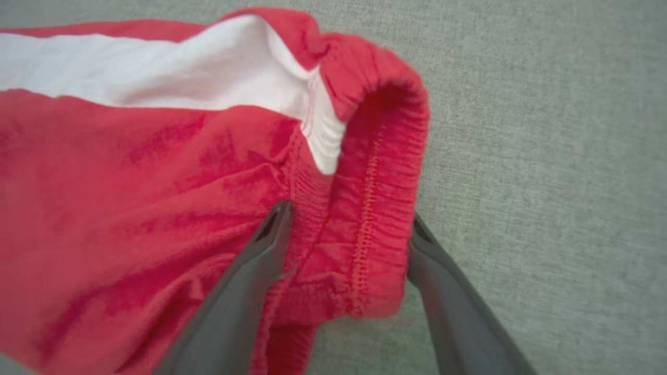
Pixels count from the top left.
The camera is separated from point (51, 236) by 105 millimeters.
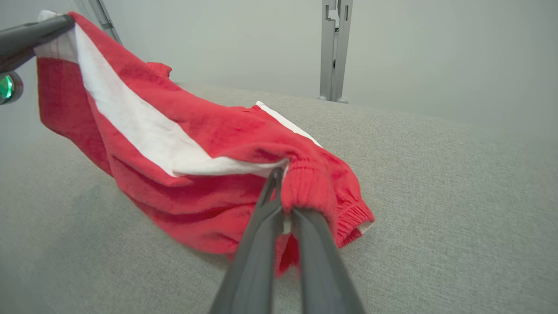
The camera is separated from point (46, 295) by 206 millimeters.
